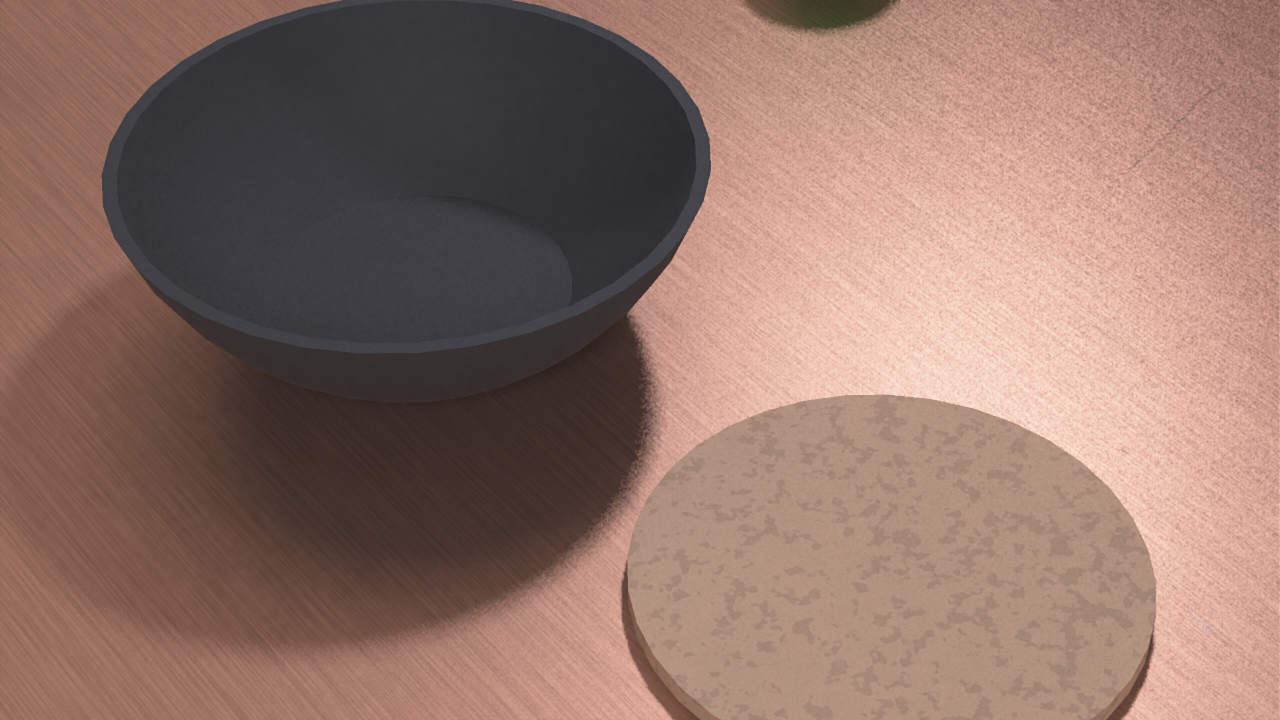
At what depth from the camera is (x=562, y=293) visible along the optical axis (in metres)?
0.524

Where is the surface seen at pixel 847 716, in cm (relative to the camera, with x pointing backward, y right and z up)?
(-43.5, 3.6, -6.3)

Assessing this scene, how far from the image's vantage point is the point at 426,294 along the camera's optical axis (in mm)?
524

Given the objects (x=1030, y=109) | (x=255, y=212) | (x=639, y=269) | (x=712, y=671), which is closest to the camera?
(x=712, y=671)

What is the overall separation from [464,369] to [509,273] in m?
0.067

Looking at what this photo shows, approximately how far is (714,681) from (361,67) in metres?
0.180

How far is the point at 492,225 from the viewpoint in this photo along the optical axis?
1.777ft

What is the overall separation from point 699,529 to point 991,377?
0.256ft

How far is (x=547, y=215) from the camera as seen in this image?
1.775ft

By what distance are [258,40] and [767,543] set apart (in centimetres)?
16.5

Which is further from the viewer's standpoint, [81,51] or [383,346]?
[81,51]

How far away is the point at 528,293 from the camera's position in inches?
20.63

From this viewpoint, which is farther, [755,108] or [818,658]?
[755,108]

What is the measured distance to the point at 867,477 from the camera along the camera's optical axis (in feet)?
1.578

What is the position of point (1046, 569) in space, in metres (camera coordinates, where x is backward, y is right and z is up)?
(-0.462, 0.076, -0.039)

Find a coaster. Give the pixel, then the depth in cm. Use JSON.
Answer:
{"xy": [889, 570], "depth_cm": 46.2}

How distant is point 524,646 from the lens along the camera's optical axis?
453 millimetres

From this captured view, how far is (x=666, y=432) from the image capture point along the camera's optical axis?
0.497 m
